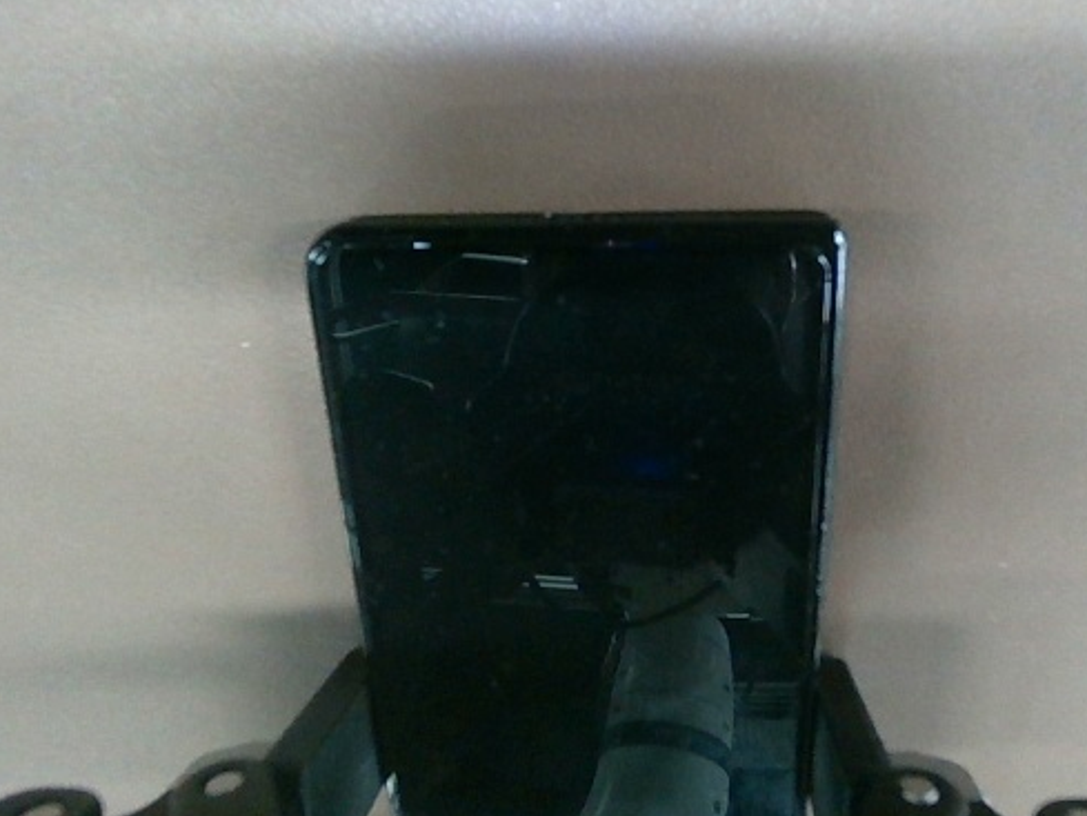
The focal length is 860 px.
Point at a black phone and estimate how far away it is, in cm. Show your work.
Pixel: (583, 401)
Edges: (354, 560), (818, 557)
Span in pixels = sqrt((818 - 354)^2 + (560 - 557)^2) = 464 px
Physical span: about 7.0 cm
Distance from the camera = focal length * physical span / span in pixels = 860 * 7.0 / 464 = 13.0 cm
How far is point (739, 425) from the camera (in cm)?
12.0
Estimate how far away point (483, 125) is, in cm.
11.5
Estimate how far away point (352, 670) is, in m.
0.142
